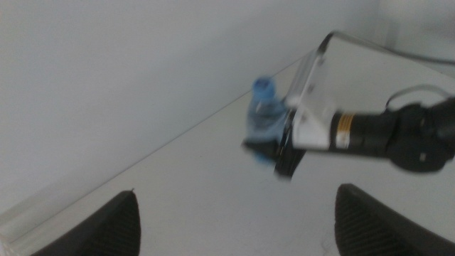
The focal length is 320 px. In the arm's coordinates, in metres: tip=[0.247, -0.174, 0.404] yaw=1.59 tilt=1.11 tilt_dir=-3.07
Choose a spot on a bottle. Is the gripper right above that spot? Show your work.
Bottle: pixel (264, 116)
Spot straight below the gripper: below the picture
Gap right in the picture: about 0.021 m
Gap up in the picture: about 0.234 m
Picture right, in the arm's axes = (cos(yaw), sin(yaw)) = (cos(1.59), sin(1.59)) = (-0.019, 1.000)
Picture up, in the arm's axes = (-sin(yaw), cos(yaw)) = (-1.000, -0.019)
Move = gap right * picture right + gap up * picture up = 0.021 * (-0.019, 1.000) + 0.234 * (-1.000, -0.019) = (-0.234, 0.017) m
New position = tip + move = (0.247, -0.174) + (-0.234, 0.017) = (0.013, -0.157) m
Length of the move = sqrt((-0.234)^2 + 0.017^2) = 0.235 m
Lined up (within 0.02 m)? 0.235 >= 0.02, so no
